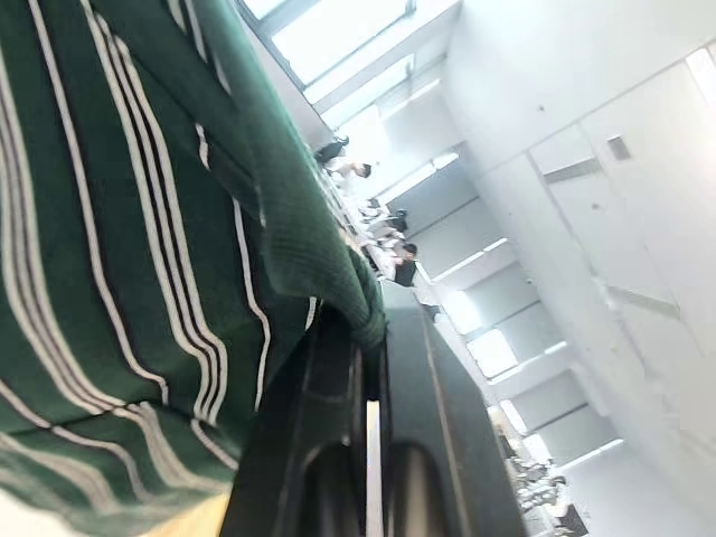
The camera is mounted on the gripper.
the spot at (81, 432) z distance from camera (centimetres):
11.9
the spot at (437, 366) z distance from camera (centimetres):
6.3
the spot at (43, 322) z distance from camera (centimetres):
10.4
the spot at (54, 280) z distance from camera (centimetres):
10.2
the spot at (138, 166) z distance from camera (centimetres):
9.4
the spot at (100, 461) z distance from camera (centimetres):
12.3
